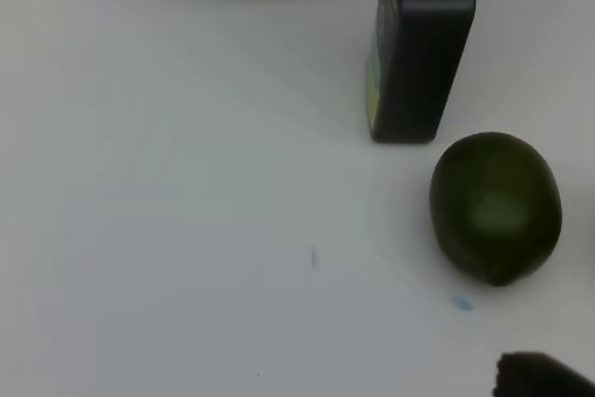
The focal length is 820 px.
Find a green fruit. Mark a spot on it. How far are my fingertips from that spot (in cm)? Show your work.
Where the fingertips would meet: at (211, 384), depth ~ 12.4 cm
Green fruit: at (494, 198), depth ~ 37.1 cm
Ahead = object depth - fingertip depth = 37.1 - 12.4 = 24.7 cm
Right of the fingertips ~ 13.3 cm
Down from the fingertips ~ -2.4 cm
Total distance = sqrt(ahead**2 + right**2 + down**2) = sqrt(24.7**2 + 13.3**2 + (-2.4)**2) = 28.2 cm
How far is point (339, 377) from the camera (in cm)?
37.3
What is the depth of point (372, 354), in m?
0.379
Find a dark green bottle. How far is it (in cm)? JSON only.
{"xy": [427, 8], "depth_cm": 36.8}
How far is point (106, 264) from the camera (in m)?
0.410
